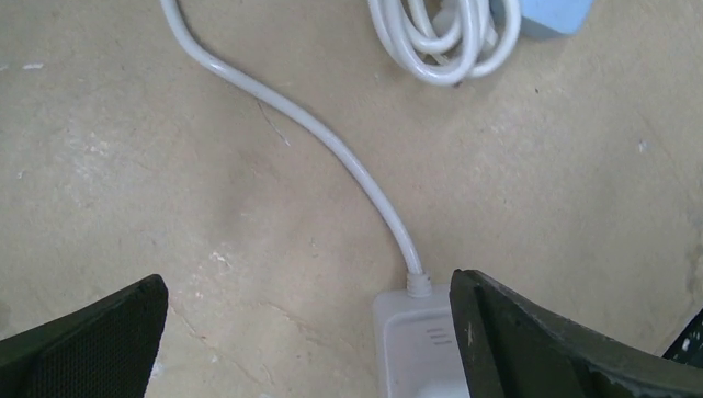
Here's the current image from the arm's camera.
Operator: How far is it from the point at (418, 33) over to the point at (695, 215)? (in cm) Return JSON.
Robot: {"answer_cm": 20.1}
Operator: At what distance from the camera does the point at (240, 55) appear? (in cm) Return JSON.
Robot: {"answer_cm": 23.3}
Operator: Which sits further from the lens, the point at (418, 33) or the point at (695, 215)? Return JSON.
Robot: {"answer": "point at (695, 215)"}
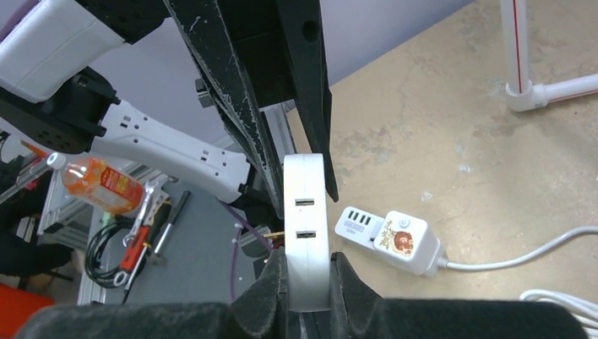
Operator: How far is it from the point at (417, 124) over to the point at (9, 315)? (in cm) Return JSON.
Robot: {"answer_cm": 227.7}
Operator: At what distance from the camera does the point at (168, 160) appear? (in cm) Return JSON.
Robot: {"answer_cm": 48.2}
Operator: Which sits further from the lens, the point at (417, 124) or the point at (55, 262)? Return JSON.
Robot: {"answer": "point at (55, 262)"}
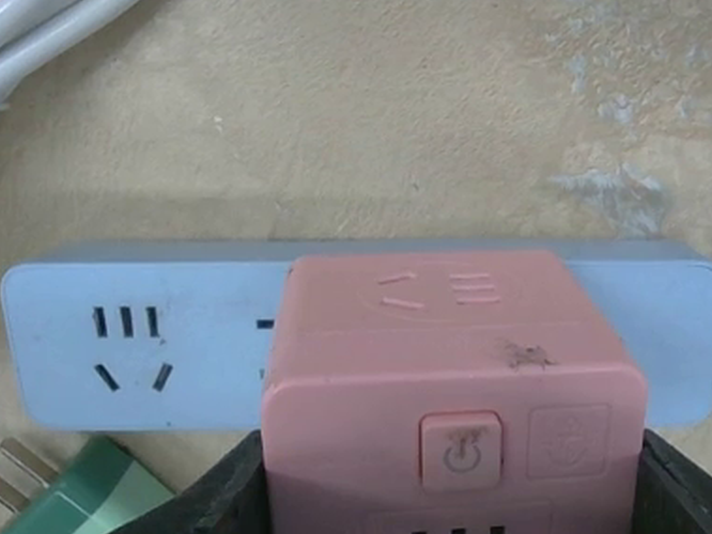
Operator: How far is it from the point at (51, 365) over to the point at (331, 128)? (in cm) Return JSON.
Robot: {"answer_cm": 9.0}
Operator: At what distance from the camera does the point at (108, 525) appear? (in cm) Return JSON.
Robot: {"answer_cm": 22.2}
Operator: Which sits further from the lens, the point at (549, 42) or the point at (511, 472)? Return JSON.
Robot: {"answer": "point at (549, 42)"}
